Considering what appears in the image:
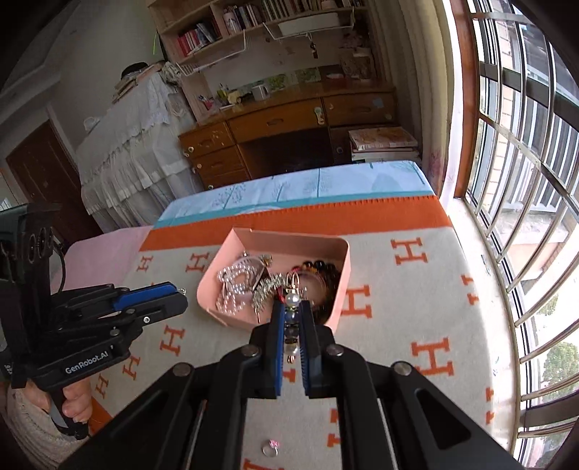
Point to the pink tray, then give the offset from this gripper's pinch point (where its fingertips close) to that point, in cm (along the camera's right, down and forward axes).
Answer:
(344,275), offset (5.8, -0.7, 10.9)

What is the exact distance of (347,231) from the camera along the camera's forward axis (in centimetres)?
32.6

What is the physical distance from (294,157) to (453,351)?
1425mm

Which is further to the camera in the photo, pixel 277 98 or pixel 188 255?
pixel 277 98

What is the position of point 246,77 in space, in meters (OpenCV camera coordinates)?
(-0.306, -1.189, 1.171)

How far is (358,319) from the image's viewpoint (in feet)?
0.778

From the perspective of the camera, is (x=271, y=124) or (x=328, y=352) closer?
(x=328, y=352)

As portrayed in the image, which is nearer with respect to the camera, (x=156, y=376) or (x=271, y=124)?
(x=156, y=376)

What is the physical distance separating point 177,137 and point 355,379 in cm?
152.9

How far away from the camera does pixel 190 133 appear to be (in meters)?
1.035

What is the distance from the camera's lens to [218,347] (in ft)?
0.846

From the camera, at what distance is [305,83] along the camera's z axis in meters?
1.147

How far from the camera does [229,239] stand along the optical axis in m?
0.320

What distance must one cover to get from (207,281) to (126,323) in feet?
0.558

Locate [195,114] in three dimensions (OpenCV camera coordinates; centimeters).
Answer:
(-64.0, -90.8, 118.5)

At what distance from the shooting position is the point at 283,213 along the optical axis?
1.293ft

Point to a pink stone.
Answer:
[271, 447]

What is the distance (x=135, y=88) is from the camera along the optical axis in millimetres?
910

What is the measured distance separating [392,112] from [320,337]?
1071 millimetres
